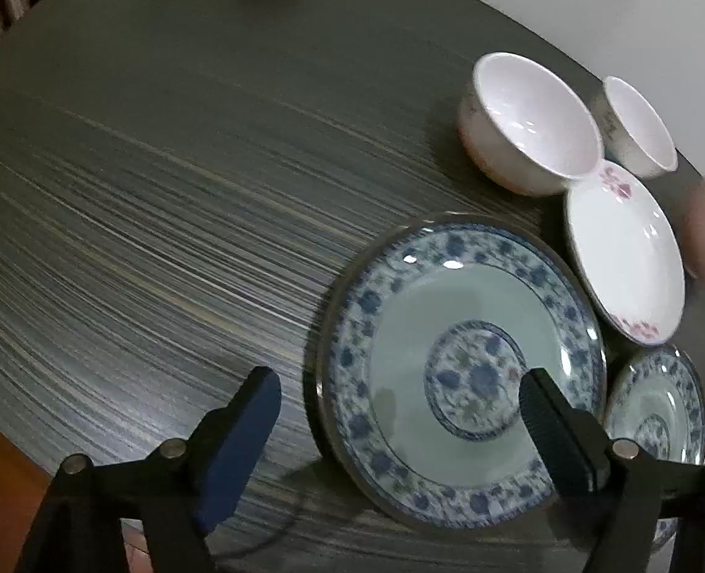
viewer distance to pixel <295, 135>: 226 mm.
Euclidean distance pixel <300, 144> to pixel <382, 437>: 177 mm.
depth of pixel <258, 487>: 170 mm.
